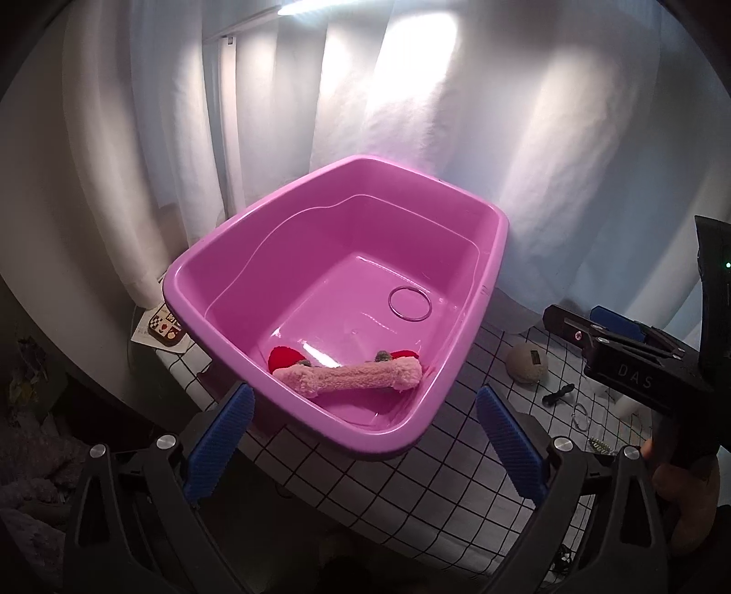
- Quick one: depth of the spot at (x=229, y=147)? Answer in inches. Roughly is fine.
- 15 inches
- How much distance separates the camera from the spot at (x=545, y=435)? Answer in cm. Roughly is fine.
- 7 centimeters
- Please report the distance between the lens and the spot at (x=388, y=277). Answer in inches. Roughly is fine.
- 19 inches
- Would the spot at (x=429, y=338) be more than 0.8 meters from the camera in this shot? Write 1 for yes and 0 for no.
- 0
